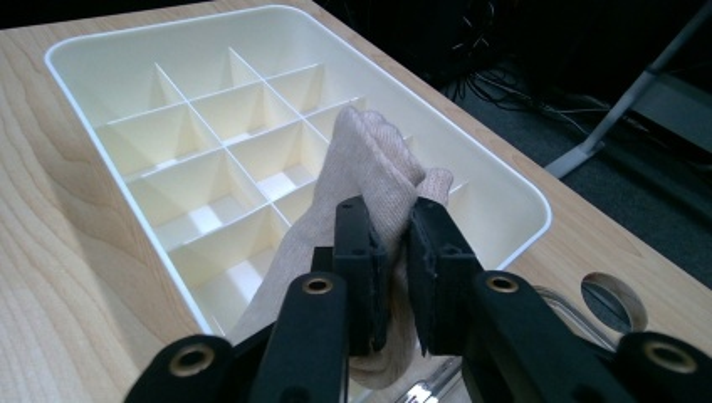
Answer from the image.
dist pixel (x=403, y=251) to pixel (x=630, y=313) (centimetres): 28.8
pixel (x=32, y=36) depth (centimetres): 36.7
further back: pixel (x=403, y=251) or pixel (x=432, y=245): pixel (x=403, y=251)
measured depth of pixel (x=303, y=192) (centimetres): 24.5
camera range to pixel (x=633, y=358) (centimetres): 5.4
